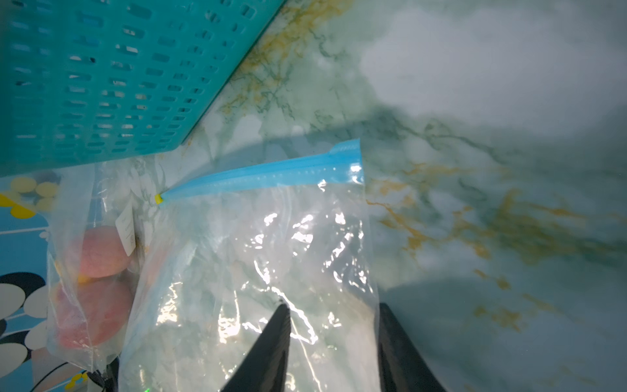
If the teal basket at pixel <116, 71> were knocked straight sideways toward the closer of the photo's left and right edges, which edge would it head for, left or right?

Left

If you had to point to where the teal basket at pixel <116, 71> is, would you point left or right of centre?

Left

